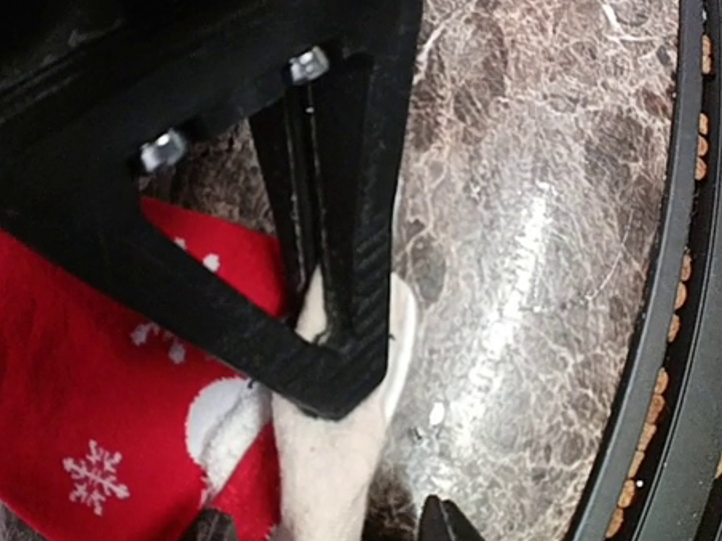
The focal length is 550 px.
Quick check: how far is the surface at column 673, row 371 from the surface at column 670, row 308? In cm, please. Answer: About 1.6cm
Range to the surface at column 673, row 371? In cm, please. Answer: About 12.8cm
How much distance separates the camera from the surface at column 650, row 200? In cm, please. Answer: About 13.6cm
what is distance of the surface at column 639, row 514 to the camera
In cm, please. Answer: About 11.7cm
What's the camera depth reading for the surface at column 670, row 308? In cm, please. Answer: About 12.9cm
